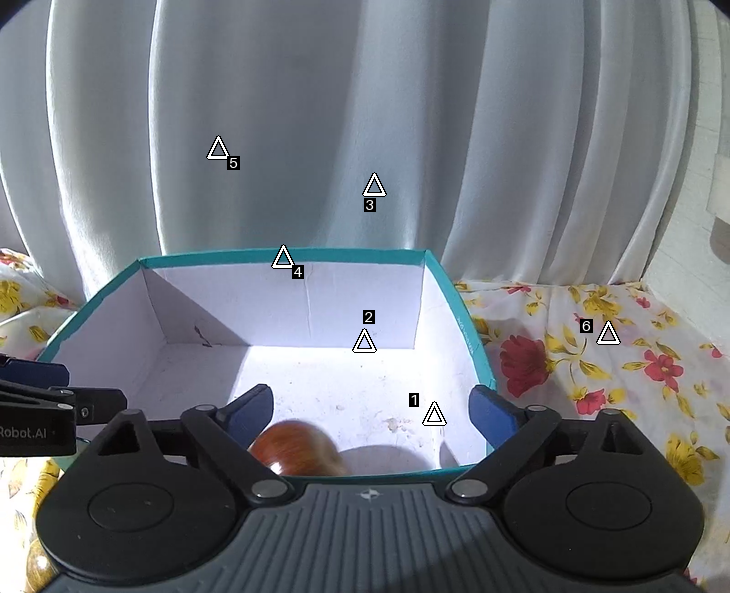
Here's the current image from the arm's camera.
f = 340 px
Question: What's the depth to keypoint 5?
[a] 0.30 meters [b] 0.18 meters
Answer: [a] 0.30 meters

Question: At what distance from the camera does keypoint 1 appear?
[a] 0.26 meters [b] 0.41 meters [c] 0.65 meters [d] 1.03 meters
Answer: [a] 0.26 meters

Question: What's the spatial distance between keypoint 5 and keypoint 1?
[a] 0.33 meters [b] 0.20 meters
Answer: [a] 0.33 meters

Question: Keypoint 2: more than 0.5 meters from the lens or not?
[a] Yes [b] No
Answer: [b] No

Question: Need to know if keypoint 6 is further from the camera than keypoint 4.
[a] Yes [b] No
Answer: [a] Yes

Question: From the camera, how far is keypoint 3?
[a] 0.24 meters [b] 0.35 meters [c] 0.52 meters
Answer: [b] 0.35 meters

